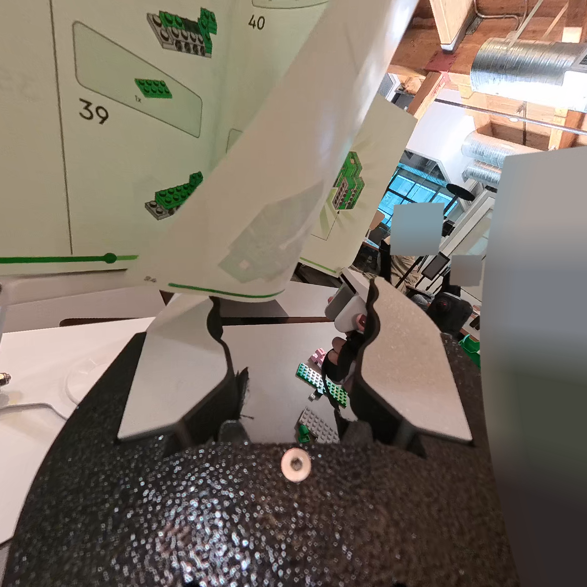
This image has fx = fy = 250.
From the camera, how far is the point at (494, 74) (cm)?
231.6 centimeters

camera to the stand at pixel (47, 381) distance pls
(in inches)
8.4 inches

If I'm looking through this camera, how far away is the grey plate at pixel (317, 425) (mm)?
331 millimeters

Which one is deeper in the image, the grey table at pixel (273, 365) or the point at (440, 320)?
the grey table at pixel (273, 365)

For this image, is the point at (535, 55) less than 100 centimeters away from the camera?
no

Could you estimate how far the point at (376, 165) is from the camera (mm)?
244 millimeters

